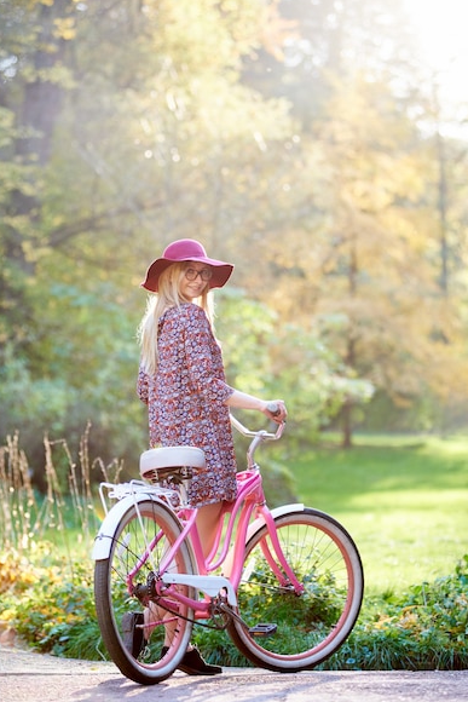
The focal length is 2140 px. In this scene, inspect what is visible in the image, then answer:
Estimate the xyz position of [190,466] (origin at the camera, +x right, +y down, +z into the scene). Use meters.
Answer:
(-0.17, 0.44, 8.15)

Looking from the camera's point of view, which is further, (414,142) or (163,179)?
(414,142)

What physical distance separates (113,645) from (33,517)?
15.6m

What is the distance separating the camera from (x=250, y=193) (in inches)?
1210

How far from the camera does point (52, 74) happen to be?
28.2 m

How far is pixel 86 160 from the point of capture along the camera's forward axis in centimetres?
3241

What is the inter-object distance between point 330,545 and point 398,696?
1957 millimetres

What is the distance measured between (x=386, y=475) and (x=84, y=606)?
26.0 meters

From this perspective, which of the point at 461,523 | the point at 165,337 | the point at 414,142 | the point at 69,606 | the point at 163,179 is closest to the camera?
the point at 165,337

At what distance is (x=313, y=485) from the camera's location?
33.2m

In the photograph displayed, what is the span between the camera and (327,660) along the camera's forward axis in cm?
926

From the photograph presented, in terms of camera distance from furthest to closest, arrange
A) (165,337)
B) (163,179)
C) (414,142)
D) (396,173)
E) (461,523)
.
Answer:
(414,142), (396,173), (163,179), (461,523), (165,337)

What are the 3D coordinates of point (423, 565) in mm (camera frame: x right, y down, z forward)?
(1447, 1636, 16290)

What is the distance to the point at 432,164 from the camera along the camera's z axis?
5346cm

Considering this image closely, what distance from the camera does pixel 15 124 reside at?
116ft

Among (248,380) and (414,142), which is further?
(414,142)

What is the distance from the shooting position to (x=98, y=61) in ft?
112

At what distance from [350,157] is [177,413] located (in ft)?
120

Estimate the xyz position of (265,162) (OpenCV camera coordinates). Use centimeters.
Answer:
(46, -273, 3098)

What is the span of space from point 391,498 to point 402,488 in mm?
3065

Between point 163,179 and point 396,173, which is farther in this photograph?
point 396,173

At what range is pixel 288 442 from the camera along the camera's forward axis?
1445 inches

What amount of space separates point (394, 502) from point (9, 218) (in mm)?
7901
